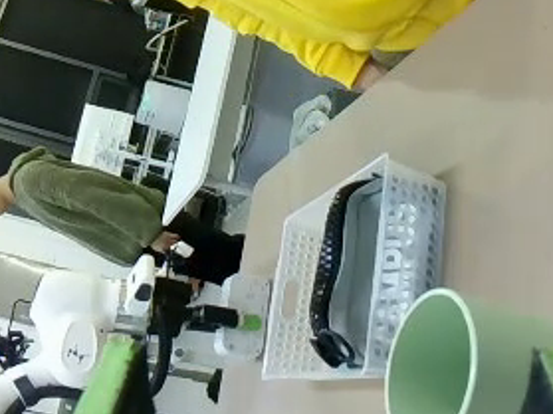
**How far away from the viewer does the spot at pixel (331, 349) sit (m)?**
0.65 m.

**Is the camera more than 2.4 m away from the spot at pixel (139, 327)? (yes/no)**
No.

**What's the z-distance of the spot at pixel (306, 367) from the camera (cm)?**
83 cm.

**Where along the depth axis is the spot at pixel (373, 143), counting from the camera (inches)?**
35 in.

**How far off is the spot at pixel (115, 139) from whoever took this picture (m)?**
4.90 m.

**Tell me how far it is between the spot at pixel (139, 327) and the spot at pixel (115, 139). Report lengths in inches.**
157 in.

